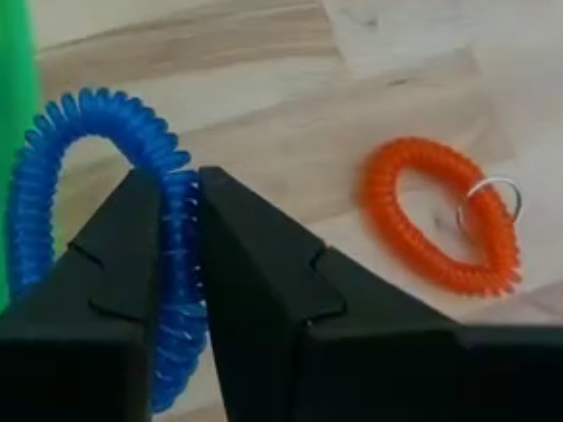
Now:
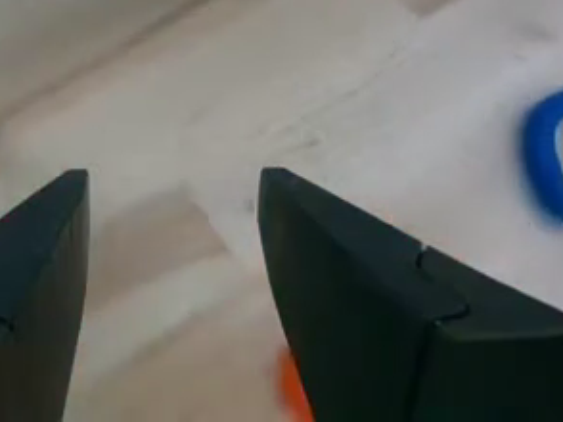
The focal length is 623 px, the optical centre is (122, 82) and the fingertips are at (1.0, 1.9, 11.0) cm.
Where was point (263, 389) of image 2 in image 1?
[342, 182]
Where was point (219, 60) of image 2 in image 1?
out of view
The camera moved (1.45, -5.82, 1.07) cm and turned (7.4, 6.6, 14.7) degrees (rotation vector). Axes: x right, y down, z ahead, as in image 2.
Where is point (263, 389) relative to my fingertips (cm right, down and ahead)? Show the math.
Match in image 1: (342, 182)
Lens distortion: small
With the camera's turn undone = (342, 182) rotated by (-7.4, -6.6, -14.7) degrees = (297, 211)
Shift in y = 211 − 389 = -178 px
Pixels from centre = 211 − 82 = 129 px
Depth = (focal length × move down − pixels from centre × move ahead) ÷ shift = (623 × (-5.82) − 129 × 1.07) ÷ (-178) = (-3625.86 − 138.03) ÷ (-178) = -3763.89 ÷ (-178) = 21.1 cm
Right of the camera = (x − centre x) × depth ÷ focal length = (263 − 122) × 21.1 ÷ 623 = 4.8 cm
Down from the camera = (y − centre y) × depth ÷ focal length = (389 − 82) × 21.1 ÷ 623 = 10.4 cm
From the fingertips = (right, down, depth) − fingertips = (4.8, 10.4, 21.1) − (1.0, 1.9, 11.0) = (3.8, 8.5, 10.1) cm
If I closed now, would that point be between the fingertips? no
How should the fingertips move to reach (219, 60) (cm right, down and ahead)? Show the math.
Match in image 1: out of view, so can't triangulate
Estimated depth ≈ 25.6 cm
Right of the camera = (x − centre x) × depth ÷ focal length = (219 − 122) × 25.6 ÷ 623 = 4.0 cm
Down from the camera = (y − centre y) × depth ÷ focal length = (60 − 82) × 25.6 ÷ 623 = -0.9 cm
From the fingertips = (right, down, depth) − fingertips = (4.0, -0.9, 25.6) − (1.0, 1.9, 11.0) = (3.0, -2.8, 14.6) cm
If I closed now, would that point be between the fingertips? no
